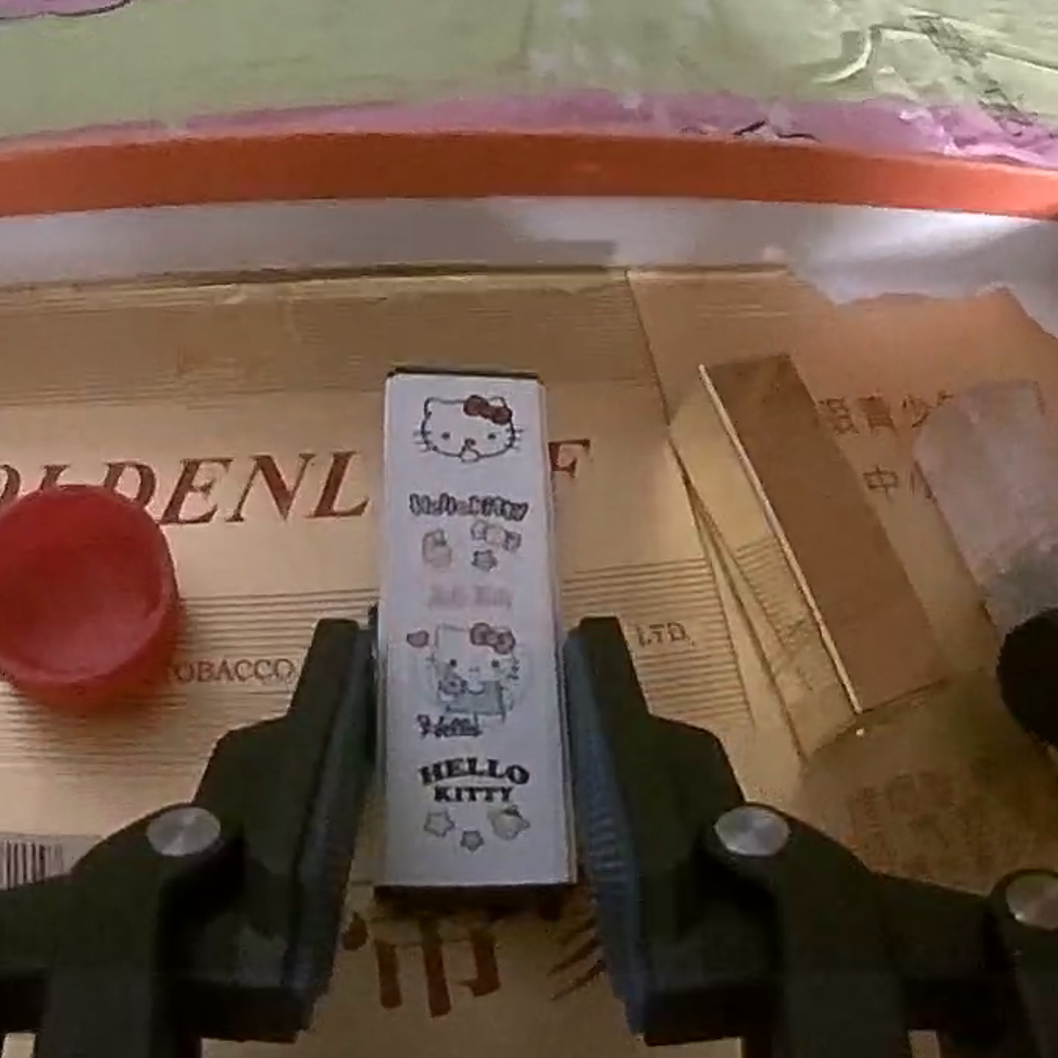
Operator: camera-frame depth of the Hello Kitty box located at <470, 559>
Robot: The depth is 12.7 cm.
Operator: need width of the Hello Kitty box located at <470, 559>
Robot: Somewhere near 2.4 cm.
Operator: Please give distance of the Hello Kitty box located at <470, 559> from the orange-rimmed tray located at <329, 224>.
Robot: About 6.4 cm, straight-line.
